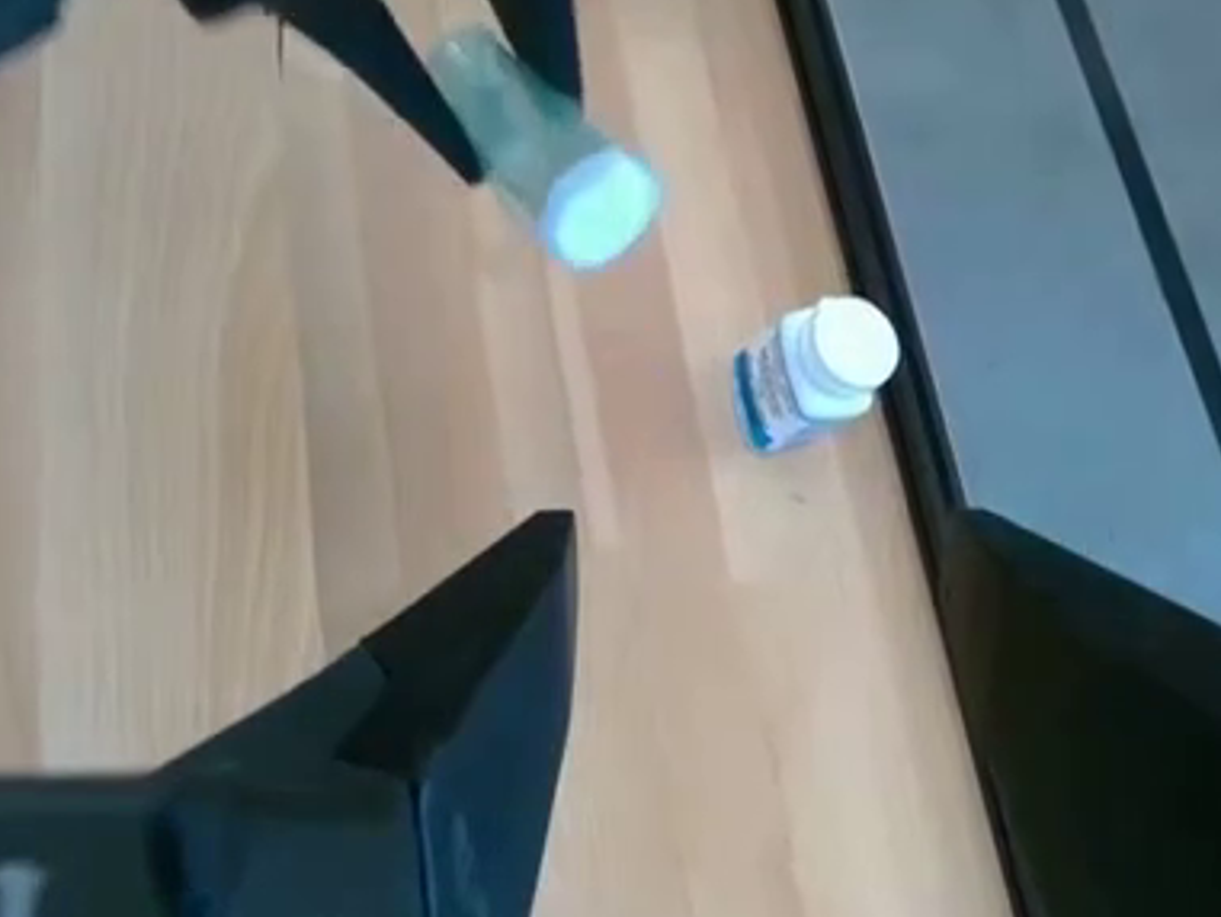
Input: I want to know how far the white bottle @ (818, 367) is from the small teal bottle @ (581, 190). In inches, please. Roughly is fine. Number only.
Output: 9
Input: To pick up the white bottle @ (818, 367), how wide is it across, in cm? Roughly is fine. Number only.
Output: 5
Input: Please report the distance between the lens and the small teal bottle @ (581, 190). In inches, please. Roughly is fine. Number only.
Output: 8
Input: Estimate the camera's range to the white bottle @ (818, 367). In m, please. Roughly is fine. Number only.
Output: 0.42
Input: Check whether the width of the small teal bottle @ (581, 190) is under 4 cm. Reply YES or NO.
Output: YES
